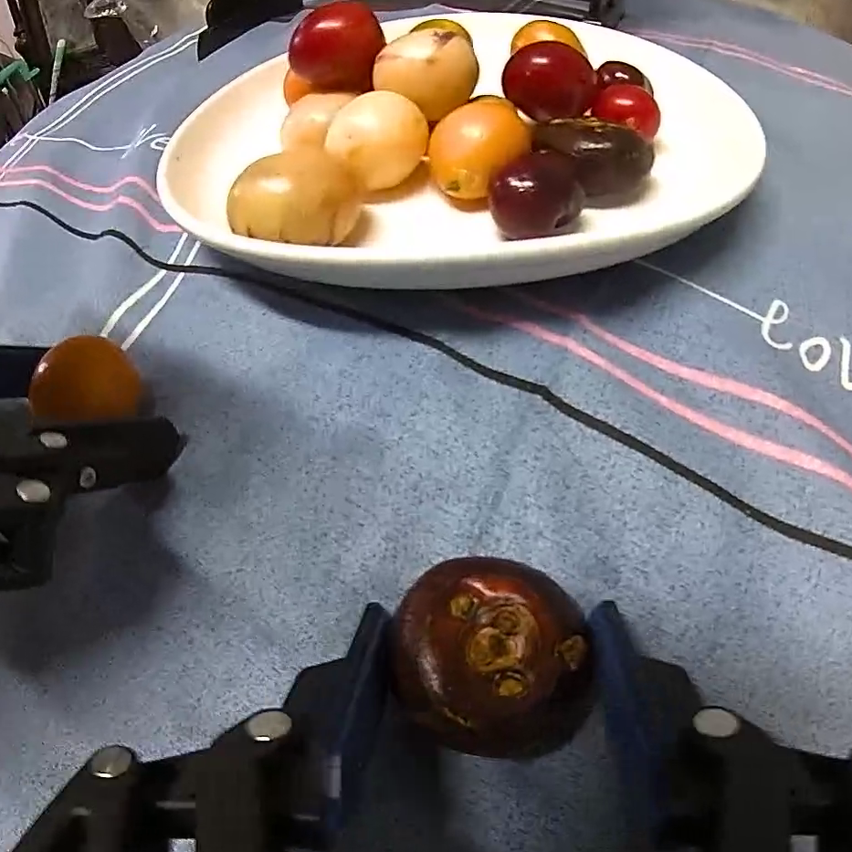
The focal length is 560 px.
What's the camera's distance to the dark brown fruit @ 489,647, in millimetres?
around 103 millimetres
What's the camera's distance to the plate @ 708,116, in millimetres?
around 202 millimetres
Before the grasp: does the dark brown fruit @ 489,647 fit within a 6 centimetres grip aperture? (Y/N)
Y
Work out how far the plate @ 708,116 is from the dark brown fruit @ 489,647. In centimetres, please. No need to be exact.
around 24 centimetres
